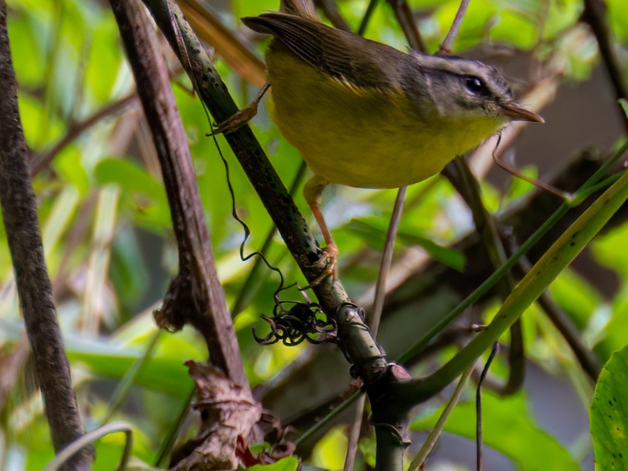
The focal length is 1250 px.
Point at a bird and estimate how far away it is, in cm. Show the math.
Location: (375, 107)
Edges: (262, 93), (543, 120)
Span in pixels = √((543 − 262)² + (120 − 93)²) = 282 px
Physical span ≈ 8.2 cm
Distance = focal length × physical span / span in pixels = 1250 × 8.2 / 282 = 36.3 cm
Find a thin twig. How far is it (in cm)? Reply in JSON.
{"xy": [622, 93], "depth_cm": 36.2}
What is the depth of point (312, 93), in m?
0.35
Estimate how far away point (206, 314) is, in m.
0.28
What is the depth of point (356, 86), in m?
0.36
